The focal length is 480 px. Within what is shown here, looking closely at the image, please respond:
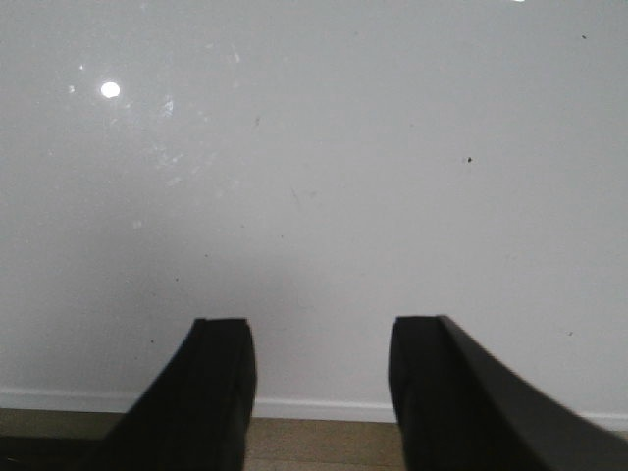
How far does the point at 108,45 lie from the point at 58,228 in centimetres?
12.7

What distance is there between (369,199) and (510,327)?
122 mm

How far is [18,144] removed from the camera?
0.955 ft

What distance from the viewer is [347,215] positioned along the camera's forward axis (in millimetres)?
314

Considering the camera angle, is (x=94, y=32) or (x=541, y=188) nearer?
(x=94, y=32)

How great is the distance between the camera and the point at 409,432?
0.093 meters

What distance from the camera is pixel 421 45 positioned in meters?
0.365

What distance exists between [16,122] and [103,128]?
5.0cm

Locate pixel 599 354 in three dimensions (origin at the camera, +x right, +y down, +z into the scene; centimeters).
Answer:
(18.7, 8.5, 31.6)

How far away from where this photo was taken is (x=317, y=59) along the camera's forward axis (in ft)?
1.135

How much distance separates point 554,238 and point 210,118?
9.77 inches

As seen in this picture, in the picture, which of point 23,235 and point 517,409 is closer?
point 517,409

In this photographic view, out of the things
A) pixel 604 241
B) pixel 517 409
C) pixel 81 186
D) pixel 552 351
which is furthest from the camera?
pixel 604 241

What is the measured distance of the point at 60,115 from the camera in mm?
301

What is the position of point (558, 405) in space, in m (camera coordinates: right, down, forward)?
(0.039, 0.028, 0.076)

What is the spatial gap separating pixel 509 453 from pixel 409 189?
0.878ft

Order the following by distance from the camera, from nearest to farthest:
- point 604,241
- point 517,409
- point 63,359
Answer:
point 517,409 < point 63,359 < point 604,241

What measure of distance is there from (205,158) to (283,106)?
0.214 feet

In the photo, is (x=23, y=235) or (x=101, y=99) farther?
(x=101, y=99)

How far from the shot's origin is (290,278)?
0.971ft

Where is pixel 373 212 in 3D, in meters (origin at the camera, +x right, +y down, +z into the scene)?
(0.041, -0.008, 0.318)

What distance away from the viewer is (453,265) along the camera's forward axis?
0.317 m

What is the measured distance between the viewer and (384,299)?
302 millimetres
